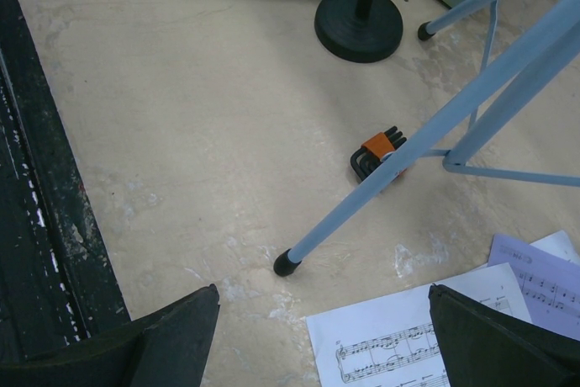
Centering the tool tip on the round-base mic holder at x=358, y=25 calls for a sideways translation of 4.2 cm to the right.
Moving straight along its axis, the tool tip reaches the level of the round-base mic holder at x=358, y=25 after 38.1 cm.
